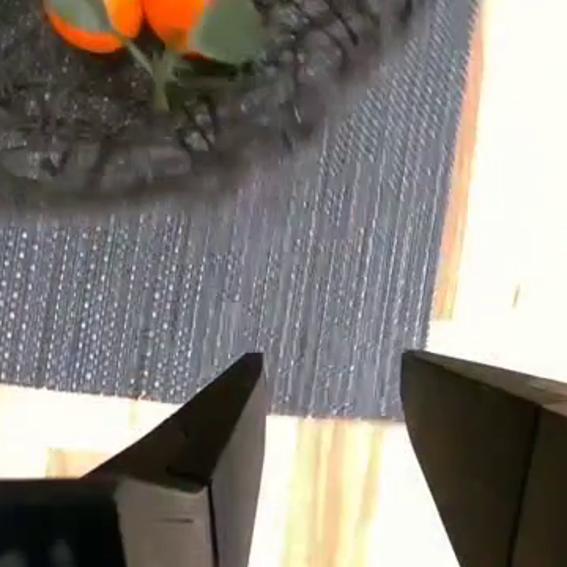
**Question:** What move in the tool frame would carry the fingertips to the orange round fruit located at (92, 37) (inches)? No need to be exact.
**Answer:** 4 left, 3 up, 8 forward

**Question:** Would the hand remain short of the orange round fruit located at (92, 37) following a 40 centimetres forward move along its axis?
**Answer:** no

